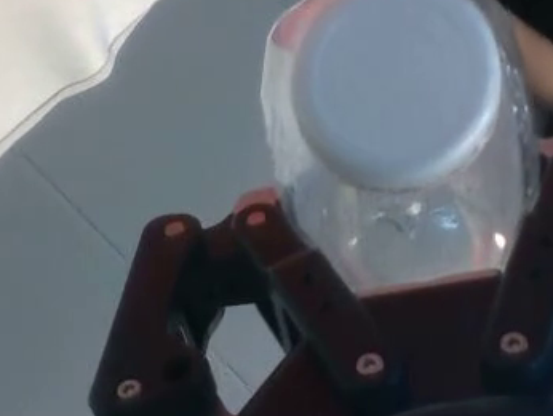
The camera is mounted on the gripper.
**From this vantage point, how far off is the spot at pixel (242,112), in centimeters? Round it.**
About 117 centimeters

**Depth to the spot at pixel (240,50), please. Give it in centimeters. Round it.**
About 119 centimeters

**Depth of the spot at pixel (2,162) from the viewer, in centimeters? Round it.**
About 120 centimeters

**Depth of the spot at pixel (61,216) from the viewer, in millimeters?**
About 1173 millimeters

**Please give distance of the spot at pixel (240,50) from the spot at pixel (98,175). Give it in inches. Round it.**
About 9 inches

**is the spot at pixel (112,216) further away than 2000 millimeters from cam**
No

